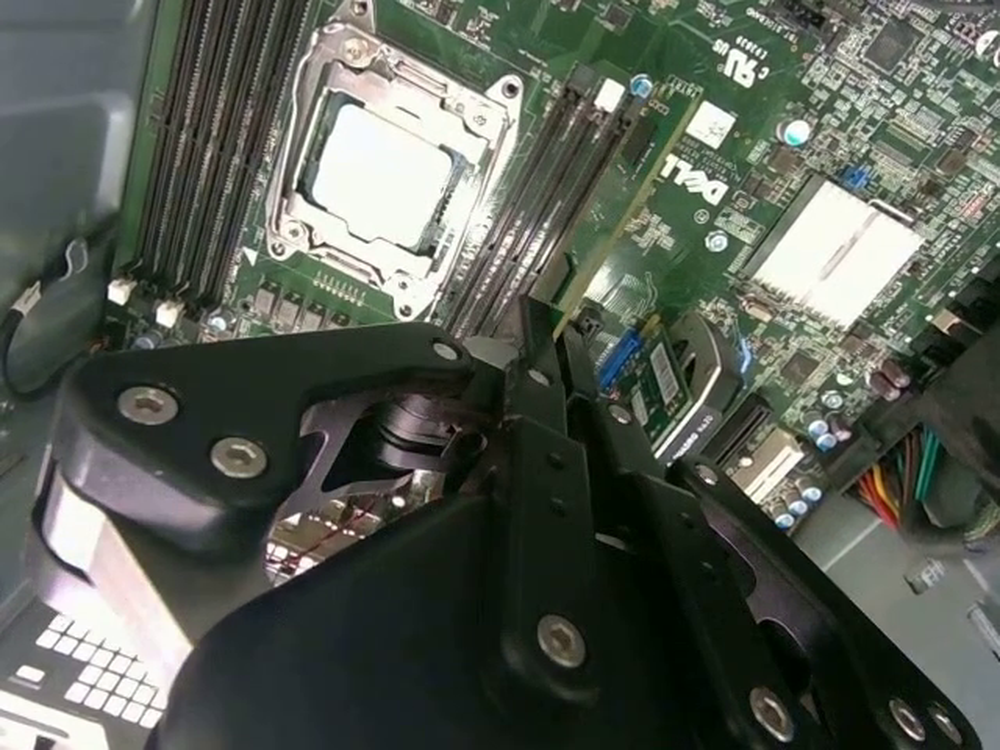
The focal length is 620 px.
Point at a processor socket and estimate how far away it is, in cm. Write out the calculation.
Location: (394, 152)
Edges: (331, 264), (427, 64)
Apparent size = √((427 - 331)² + (264 - 64)²) = 222 px
Actual size ≈ 8.2 cm
Depth = focal length × actual size / apparent size = 620 × 8.2 / 222 = 22.9 cm
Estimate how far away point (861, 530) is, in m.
0.259
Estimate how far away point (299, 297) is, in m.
0.256
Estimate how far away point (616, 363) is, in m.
0.249
